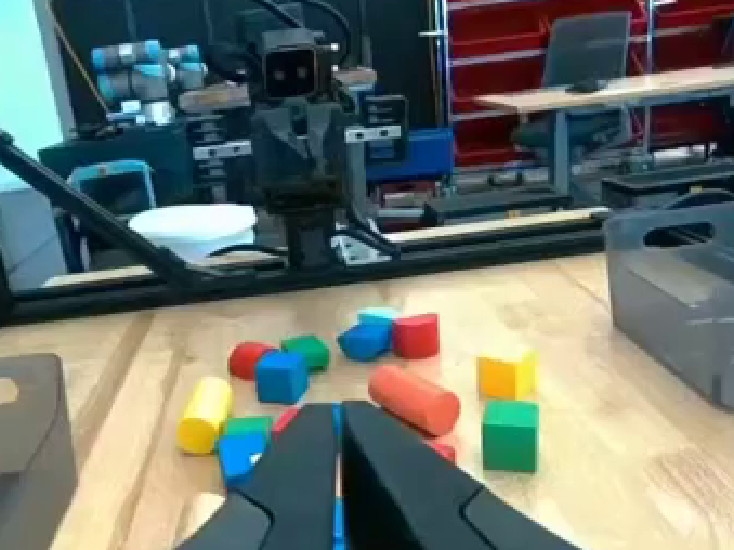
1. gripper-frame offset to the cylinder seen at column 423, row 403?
right 8.7 centimeters, down 15.7 centimeters, forward 29.9 centimeters
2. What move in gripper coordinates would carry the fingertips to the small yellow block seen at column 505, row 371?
right 14.9 centimeters, down 15.0 centimeters, forward 33.2 centimeters
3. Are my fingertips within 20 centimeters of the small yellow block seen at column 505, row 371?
no
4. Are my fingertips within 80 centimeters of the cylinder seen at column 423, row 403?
yes
